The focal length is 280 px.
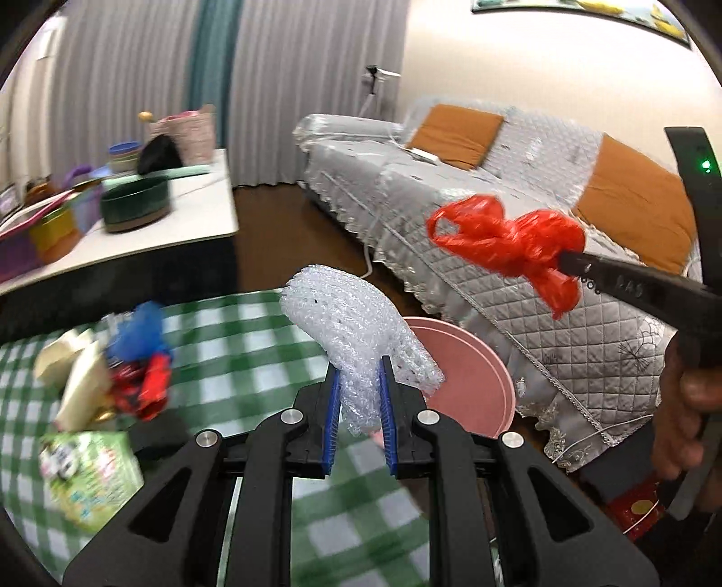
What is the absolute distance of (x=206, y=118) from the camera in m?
0.642

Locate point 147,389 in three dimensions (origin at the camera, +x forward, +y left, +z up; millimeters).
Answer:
(189, 197, -87)

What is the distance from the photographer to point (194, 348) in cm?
28.5

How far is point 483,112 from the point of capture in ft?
3.723

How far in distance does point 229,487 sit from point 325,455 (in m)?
0.032

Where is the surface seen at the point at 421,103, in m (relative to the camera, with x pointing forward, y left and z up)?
(1.563, -0.419, 1.325)

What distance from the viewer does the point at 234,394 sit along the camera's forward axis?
0.249 meters

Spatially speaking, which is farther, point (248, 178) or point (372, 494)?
point (248, 178)

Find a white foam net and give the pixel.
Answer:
(352, 325)

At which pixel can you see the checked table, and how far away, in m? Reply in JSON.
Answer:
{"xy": [253, 343], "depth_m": 0.310}

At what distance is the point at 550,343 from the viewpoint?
47.0cm

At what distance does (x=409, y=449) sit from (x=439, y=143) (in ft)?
5.011

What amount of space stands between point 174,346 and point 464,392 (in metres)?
0.453

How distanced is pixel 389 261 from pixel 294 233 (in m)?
0.623

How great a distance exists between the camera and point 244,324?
0.333 metres

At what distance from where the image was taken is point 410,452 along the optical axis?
6.7cm

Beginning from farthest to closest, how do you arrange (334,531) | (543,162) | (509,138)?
(509,138)
(543,162)
(334,531)

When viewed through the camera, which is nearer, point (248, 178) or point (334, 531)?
point (334, 531)

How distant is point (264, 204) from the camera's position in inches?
66.86
